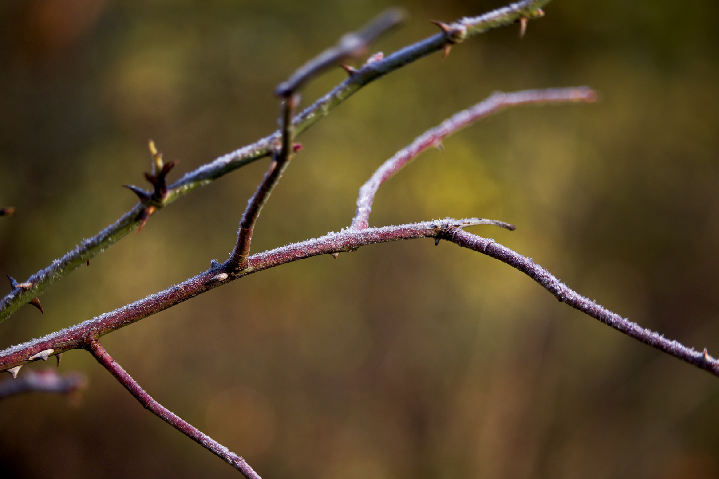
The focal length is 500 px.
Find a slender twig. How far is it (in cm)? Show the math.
Location: (454, 128)
Edges: (361, 188), (587, 87)
Size in the image = sqrt((587 - 361)**2 + (188 - 87)**2) = 248 px
Real size ~ 5.6 cm
Depth = focal length * real size / size in the image = 500 * 5.6 / 248 = 11.3 cm
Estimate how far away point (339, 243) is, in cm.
7.9
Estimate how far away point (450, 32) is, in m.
0.068
